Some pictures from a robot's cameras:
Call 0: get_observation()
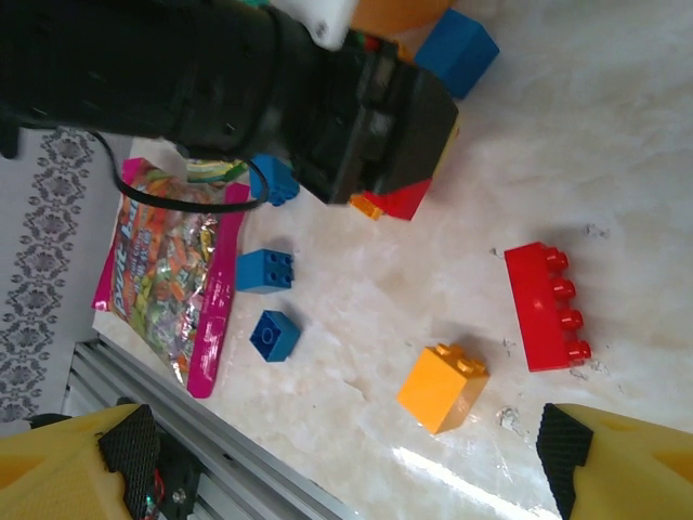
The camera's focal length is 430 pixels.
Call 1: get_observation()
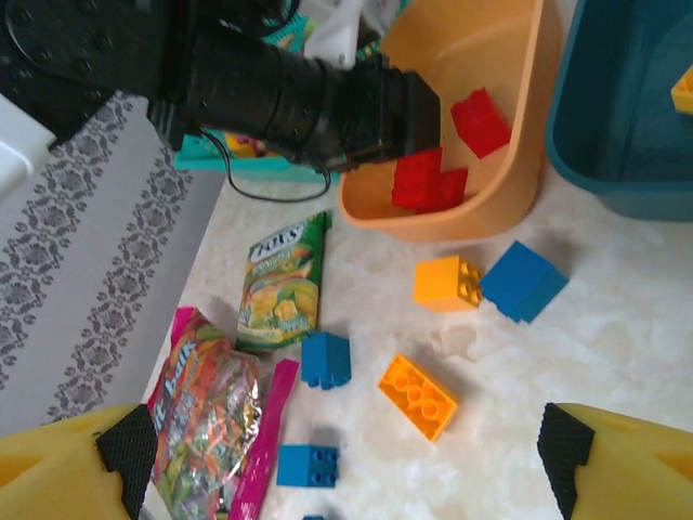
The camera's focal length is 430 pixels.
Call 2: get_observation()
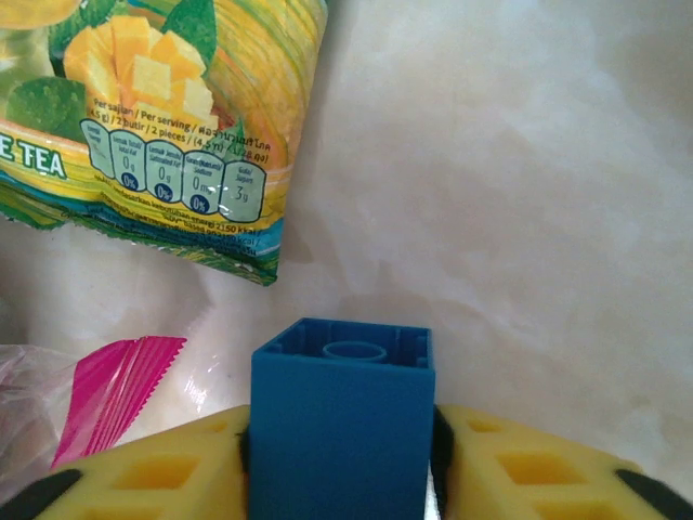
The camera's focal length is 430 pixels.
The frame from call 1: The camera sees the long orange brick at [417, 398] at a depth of 0.307 m.
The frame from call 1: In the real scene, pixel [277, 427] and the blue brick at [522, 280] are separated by 0.265 m, point to point.
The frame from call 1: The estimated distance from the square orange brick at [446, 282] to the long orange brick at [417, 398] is 0.086 m.
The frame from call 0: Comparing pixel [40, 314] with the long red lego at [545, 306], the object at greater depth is pixel [40, 314].
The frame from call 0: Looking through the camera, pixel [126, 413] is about 0.083 m away.
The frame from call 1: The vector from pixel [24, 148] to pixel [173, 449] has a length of 0.357 m.
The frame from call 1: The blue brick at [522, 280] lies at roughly 0.267 m from the camera.
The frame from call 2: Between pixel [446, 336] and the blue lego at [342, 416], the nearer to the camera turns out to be the blue lego at [342, 416].
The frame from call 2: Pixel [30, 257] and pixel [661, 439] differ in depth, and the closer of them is pixel [661, 439].
